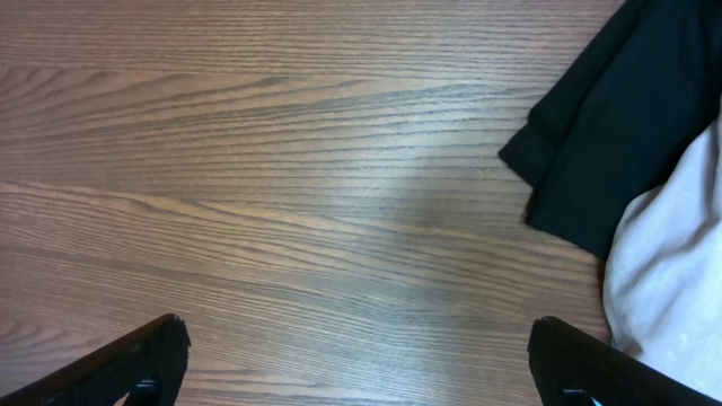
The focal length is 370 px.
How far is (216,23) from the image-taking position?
32.8 cm

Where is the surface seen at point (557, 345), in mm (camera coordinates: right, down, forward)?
(45, 33, 82)

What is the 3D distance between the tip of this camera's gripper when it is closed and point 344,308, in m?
0.249

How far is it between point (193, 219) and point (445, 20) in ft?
0.947

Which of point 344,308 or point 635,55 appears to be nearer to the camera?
point 635,55

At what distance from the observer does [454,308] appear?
1.033 feet

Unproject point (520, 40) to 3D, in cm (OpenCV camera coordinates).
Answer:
(12.5, -12.4, 27.9)

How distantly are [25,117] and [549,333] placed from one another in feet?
1.680

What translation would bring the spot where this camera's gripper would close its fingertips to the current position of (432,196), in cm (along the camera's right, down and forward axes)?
(6.3, -3.9, 21.3)

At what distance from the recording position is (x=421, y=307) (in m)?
0.321

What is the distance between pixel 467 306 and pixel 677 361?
13.8 centimetres

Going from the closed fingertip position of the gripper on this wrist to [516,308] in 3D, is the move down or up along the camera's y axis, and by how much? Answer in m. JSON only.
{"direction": "down", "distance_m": 0.055}

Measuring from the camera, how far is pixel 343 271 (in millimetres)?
332

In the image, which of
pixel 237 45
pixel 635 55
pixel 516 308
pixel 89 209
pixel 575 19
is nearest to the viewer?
pixel 635 55

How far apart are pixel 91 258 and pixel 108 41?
0.225 m

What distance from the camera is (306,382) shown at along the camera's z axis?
35.3 centimetres

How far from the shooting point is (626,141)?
0.256 m

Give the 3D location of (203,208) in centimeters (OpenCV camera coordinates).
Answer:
(-14.9, 0.6, 35.3)

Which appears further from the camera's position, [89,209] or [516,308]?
[89,209]

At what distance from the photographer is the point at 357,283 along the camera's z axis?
330 mm

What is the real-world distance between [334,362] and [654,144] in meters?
0.312

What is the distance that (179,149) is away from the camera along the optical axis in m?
0.351

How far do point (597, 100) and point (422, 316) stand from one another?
217mm

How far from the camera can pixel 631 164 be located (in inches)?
10.13

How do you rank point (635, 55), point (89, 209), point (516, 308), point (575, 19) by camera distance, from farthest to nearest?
1. point (89, 209)
2. point (516, 308)
3. point (575, 19)
4. point (635, 55)

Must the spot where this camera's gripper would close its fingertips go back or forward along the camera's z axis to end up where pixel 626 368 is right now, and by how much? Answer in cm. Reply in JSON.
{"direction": "back", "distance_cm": 3.0}

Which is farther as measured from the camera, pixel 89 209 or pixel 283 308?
pixel 89 209
